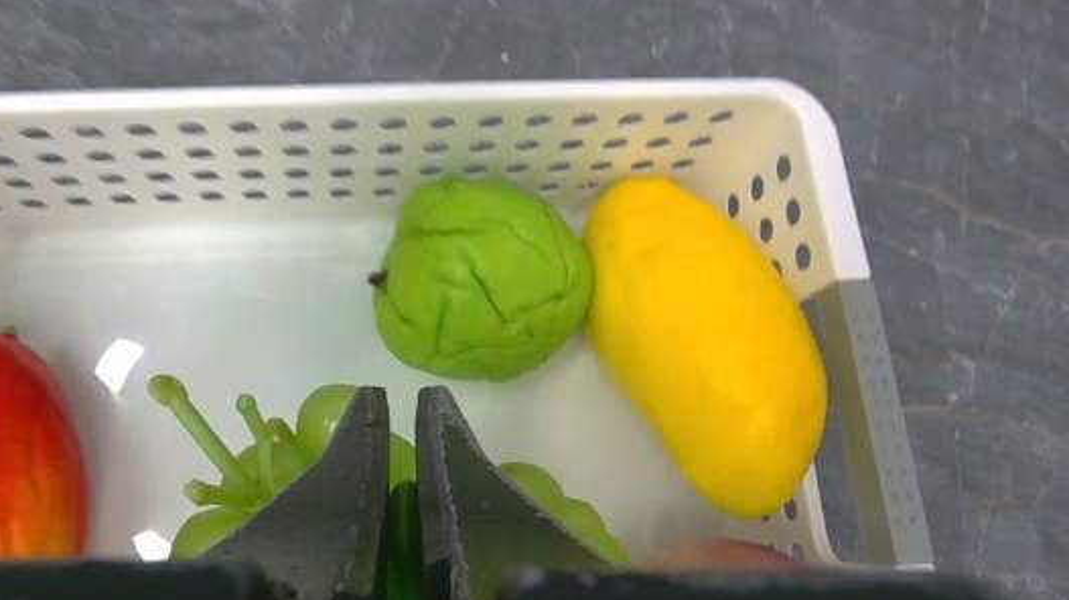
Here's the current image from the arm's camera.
Reading the objects left to right like words in a sentence, does the green fruit at pixel (481, 282) come before or after the food at pixel (696, 327)?
Before.
In the camera image, which way should you not move to go from the green fruit at pixel (481, 282) toward the food at pixel (696, 327), right or left?
Left.
